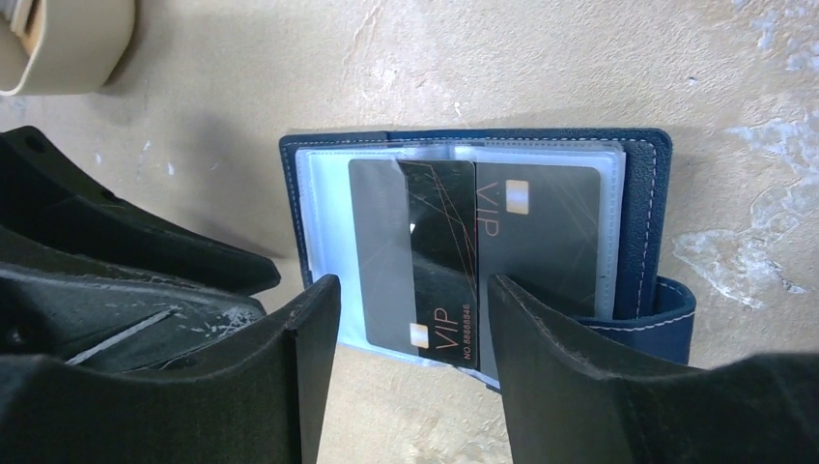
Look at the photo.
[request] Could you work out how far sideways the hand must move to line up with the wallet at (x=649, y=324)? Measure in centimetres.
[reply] 6.8 centimetres right
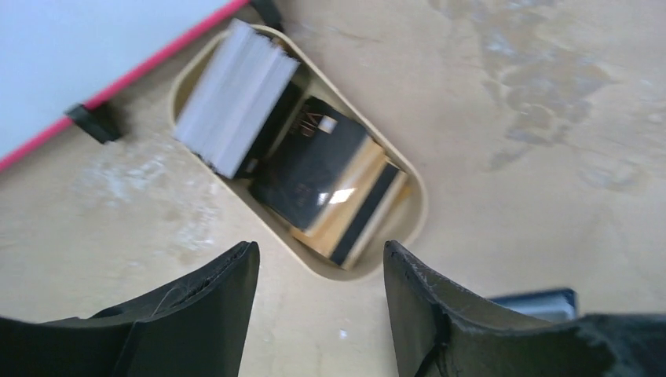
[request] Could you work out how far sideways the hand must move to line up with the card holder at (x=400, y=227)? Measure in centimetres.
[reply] 5.9 centimetres right
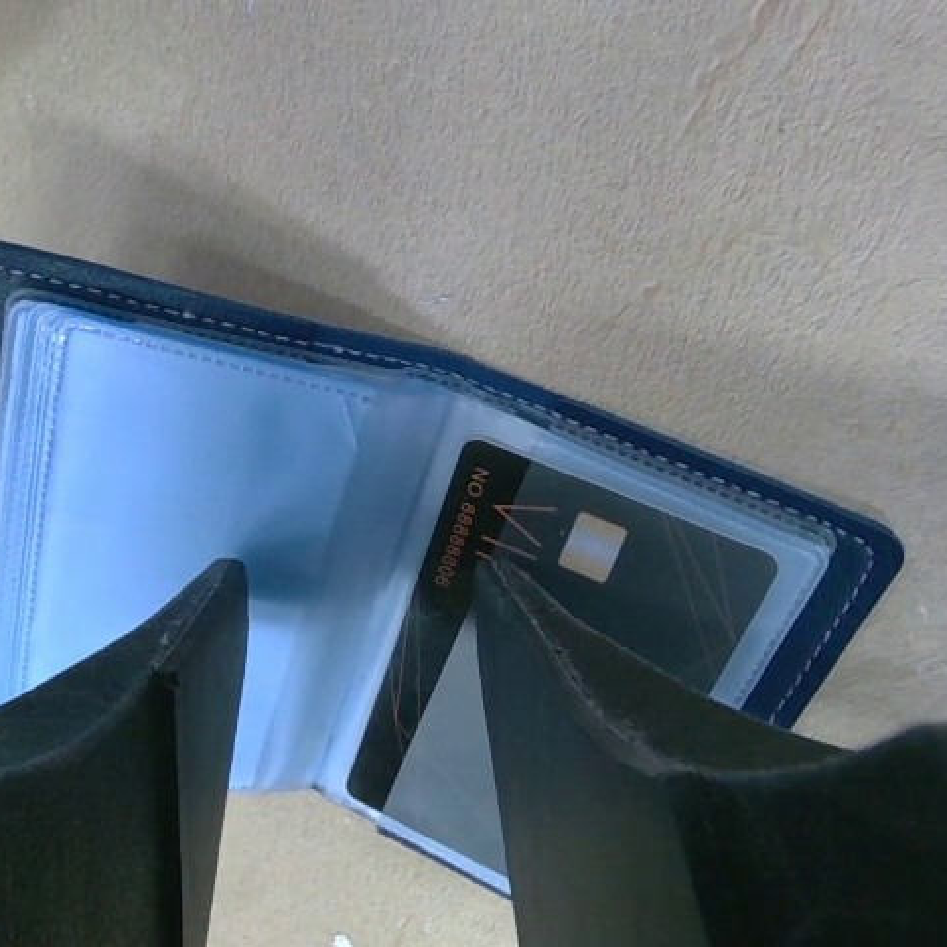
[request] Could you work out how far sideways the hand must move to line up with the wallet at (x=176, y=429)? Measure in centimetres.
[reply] 3.0 centimetres left
